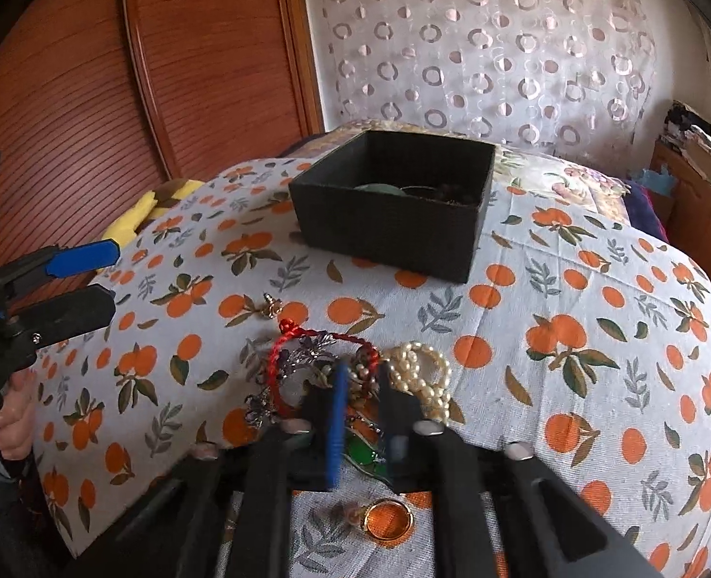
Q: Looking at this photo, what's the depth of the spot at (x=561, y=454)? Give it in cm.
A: The spot at (x=561, y=454) sits about 9.8 centimeters away.
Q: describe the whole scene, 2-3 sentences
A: A black box and a small pile of jewellery, including a red cord bracelet and strung pearl-like beads, sit on a white cloth printed with oranges and leaves. Dark gripper jaws reach in from the bottom, and another gripper with a blue tip is at the left edge. Behind are reddish-brown wood panels and a pale curtain with a ring pattern.
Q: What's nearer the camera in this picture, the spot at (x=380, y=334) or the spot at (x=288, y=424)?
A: Should be the spot at (x=288, y=424).
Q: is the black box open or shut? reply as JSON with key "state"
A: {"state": "open"}
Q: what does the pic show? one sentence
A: Robot-style grippers near a pile of jewellery and a black box on a fruit-print cloth.
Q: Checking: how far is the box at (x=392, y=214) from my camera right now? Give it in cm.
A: It's 16.9 centimeters away.
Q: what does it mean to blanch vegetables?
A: boil briefly, then cool in ice water
